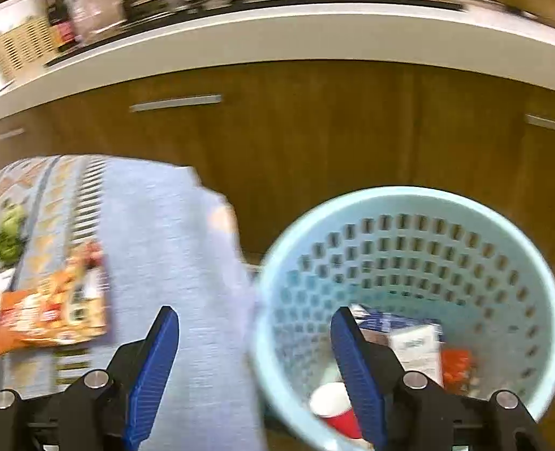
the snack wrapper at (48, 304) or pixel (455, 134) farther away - pixel (455, 134)
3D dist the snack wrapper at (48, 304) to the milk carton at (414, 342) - 13.9 in
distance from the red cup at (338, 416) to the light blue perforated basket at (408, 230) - 8.6 in
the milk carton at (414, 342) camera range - 12.8 in
